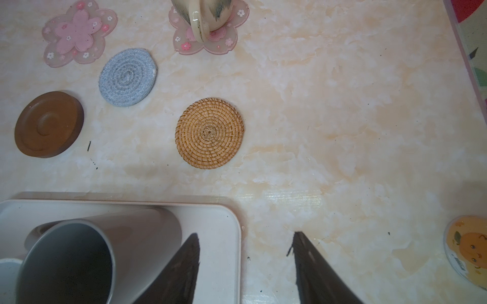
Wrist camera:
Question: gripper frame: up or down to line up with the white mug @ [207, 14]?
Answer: Shift up.

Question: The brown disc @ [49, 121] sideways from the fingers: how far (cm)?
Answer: Approximately 32.9 cm left.

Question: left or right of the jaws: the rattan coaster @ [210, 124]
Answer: I'd say left.

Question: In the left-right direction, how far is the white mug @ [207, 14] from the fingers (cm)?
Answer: 5.4 cm left.

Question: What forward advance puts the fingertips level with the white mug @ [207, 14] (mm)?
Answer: Roughly 249 mm.

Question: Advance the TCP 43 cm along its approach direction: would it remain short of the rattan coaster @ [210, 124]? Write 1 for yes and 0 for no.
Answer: 0

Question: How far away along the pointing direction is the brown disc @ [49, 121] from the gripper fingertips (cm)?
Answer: 21.6 cm from the fingertips.

